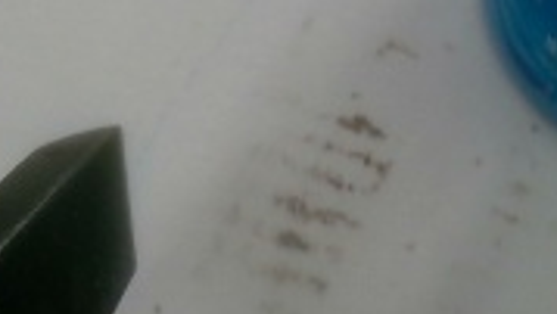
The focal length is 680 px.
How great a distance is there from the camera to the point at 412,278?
0.198m

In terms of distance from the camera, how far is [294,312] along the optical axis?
19.9 cm

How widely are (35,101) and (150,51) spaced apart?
0.044m

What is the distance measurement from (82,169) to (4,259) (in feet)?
0.064

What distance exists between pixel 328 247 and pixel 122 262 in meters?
0.112

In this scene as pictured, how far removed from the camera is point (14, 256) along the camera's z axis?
7.3cm

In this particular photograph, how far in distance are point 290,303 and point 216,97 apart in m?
0.077

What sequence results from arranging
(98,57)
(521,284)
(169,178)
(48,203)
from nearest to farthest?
(48,203) → (521,284) → (169,178) → (98,57)

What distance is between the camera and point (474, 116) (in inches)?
8.62

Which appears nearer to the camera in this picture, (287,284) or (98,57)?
(287,284)

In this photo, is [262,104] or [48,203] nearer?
[48,203]

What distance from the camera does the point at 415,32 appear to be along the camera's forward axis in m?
0.237

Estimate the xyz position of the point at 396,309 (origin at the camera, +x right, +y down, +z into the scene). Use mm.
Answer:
(34, 44, 195)

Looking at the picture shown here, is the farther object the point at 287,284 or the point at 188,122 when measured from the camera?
the point at 188,122

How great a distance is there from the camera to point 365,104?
0.745ft

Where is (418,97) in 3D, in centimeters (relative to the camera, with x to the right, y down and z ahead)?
(4.7, -2.0, 22.5)

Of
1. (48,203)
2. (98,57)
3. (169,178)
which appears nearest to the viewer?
(48,203)

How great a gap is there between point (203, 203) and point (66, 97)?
0.068 metres

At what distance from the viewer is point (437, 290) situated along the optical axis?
7.71 inches

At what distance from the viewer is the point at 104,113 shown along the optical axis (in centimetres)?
24.0

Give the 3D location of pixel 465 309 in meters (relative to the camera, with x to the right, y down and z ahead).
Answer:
(0.054, 0.044, 0.192)

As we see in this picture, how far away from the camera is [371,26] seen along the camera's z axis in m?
0.241

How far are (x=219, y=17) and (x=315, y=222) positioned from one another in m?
0.090
